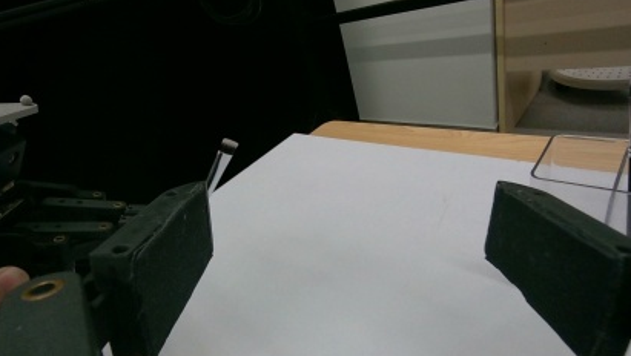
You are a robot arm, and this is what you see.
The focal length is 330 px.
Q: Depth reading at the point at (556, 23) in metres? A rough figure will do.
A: It's about 1.14 m away.
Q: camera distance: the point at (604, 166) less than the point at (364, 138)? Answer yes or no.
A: Yes.
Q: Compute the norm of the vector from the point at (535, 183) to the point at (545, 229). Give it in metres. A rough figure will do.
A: Somewhere around 0.17 m.
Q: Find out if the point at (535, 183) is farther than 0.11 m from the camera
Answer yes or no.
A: Yes.
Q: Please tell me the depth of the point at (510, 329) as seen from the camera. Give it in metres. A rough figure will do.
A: That's 0.24 m.
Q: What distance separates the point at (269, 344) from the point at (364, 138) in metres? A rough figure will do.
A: Close to 0.40 m.
